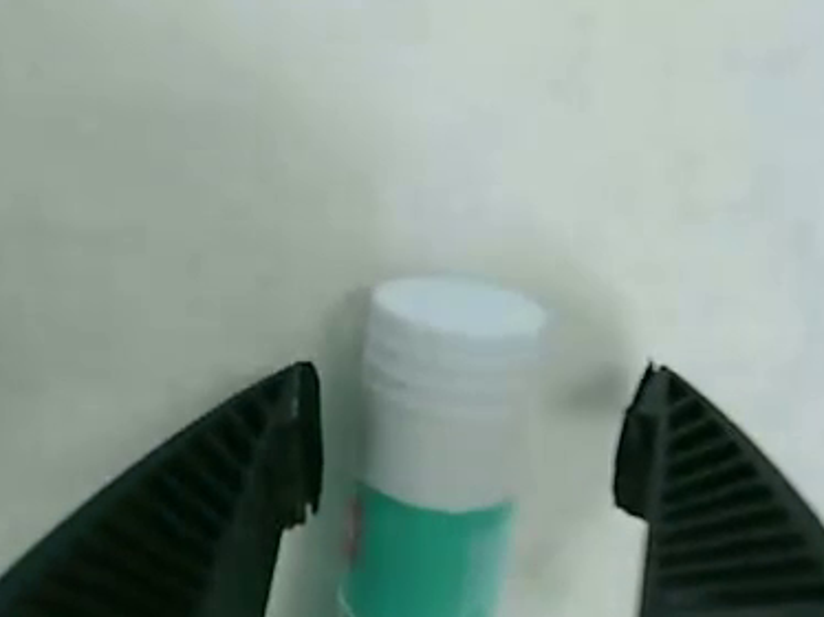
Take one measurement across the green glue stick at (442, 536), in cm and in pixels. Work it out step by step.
Physical size ≈ 2.0 cm
Opposite edges: (354, 526), (507, 544)
Apparent size = √((507 - 354)² + (544 - 526)²) = 154 px
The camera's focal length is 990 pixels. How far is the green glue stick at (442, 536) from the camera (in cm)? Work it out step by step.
Distance from the camera = focal length × physical size / apparent size = 990 × 2.0 / 154 = 12.9 cm
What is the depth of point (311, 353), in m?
0.142
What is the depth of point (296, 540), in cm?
14.9
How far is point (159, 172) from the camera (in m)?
0.135
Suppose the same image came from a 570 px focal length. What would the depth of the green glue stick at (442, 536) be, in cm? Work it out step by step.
Distance from the camera = focal length × physical size / apparent size = 570 × 2.0 / 154 = 7.4 cm
